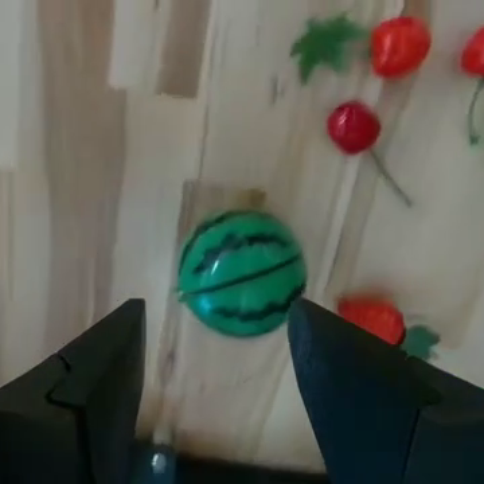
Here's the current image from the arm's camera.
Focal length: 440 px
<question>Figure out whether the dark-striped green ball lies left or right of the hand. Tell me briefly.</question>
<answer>Relative to my fingers, the dark-striped green ball is on my right.</answer>
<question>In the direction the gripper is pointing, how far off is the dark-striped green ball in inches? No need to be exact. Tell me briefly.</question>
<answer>To be level with the dark-striped green ball, the gripper must still advance 3 inches.</answer>
